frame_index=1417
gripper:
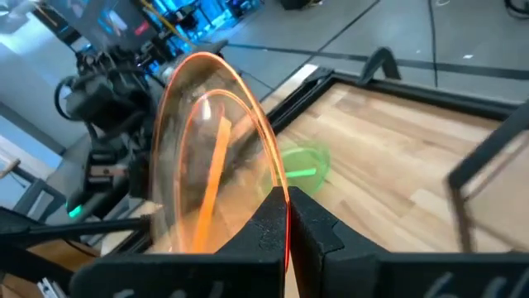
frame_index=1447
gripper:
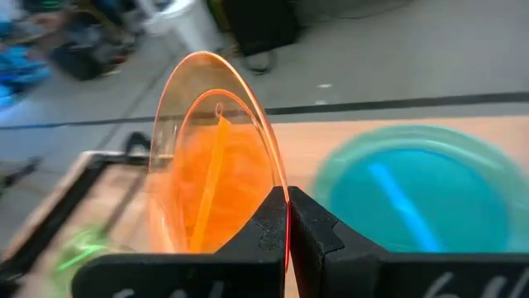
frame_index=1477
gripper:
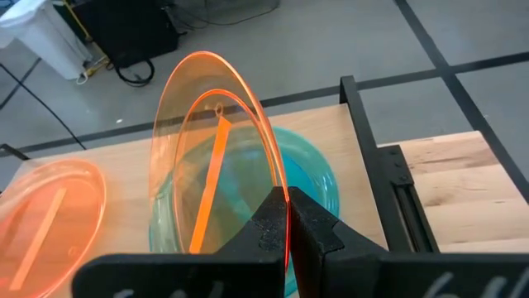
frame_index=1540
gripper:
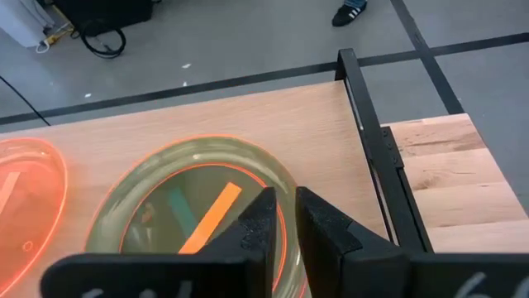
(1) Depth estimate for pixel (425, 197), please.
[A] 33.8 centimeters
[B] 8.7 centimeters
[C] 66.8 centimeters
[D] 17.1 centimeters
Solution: A
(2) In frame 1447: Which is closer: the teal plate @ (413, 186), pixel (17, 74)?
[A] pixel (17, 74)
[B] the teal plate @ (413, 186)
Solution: B
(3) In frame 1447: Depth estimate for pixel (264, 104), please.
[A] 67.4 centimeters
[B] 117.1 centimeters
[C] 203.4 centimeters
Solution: C
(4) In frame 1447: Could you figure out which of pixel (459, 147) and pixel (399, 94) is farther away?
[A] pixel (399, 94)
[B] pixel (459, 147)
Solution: A
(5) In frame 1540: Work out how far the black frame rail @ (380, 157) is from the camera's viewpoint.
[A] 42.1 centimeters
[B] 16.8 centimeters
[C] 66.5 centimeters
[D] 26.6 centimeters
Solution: B
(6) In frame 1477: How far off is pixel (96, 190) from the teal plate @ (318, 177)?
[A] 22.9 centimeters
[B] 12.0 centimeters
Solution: A
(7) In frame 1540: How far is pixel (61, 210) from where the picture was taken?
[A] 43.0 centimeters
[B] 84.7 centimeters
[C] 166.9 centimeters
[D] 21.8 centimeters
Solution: D
